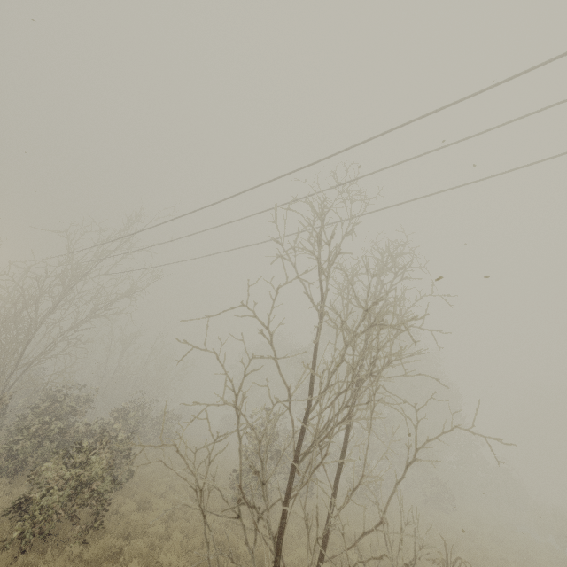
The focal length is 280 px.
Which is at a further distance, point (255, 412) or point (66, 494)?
point (255, 412)

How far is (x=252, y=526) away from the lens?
11.1 m

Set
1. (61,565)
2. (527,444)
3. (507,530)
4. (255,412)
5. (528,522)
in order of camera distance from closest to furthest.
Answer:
1. (61,565)
2. (255,412)
3. (507,530)
4. (528,522)
5. (527,444)

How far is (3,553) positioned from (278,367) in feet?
25.3

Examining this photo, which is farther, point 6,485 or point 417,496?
point 417,496

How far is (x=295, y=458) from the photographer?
528 centimetres

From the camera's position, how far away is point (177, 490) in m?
12.5

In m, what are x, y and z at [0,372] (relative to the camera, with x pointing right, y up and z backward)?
(-15.21, -4.78, -15.23)

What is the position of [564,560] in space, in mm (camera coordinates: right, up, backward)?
(15410, -15167, -15531)

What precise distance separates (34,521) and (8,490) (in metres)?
4.42

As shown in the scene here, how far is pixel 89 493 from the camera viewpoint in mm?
7754

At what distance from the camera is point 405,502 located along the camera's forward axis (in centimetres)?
2091

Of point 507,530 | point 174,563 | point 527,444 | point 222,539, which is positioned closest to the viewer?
point 174,563

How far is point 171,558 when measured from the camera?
284 inches

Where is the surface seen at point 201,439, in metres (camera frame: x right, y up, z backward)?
(-8.58, -16.37, -29.67)

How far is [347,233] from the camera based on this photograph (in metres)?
8.16

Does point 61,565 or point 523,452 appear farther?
point 523,452

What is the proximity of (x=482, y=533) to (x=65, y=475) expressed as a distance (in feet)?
72.4
